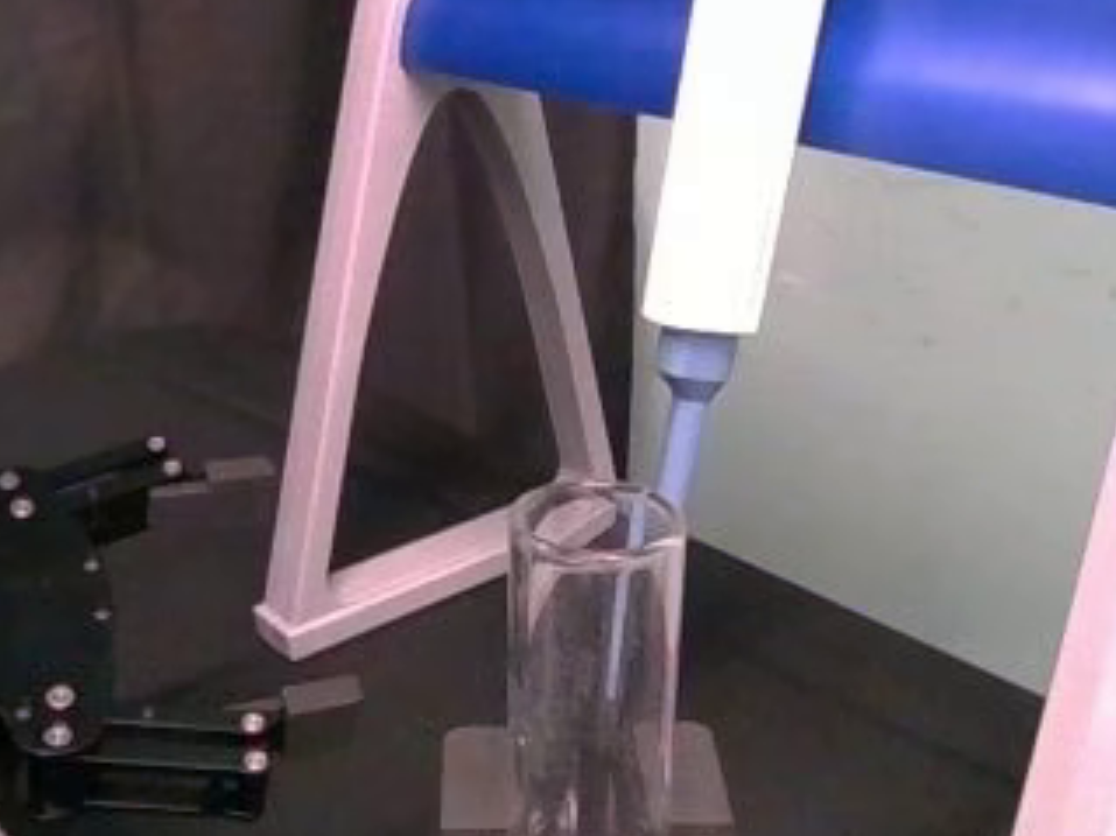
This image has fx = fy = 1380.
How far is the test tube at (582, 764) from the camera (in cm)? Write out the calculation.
Physical span ~ 1.6 cm
Edges: (516, 763), (670, 767)
Span in the image = sqrt((670 - 516)**2 + (767 - 763)**2) = 154 px
Depth = focal length * physical span / span in the image = 1380 * 1.6 / 154 = 14.3 cm
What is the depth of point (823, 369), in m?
0.876
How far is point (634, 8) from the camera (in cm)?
37.0
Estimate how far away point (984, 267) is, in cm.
76.8
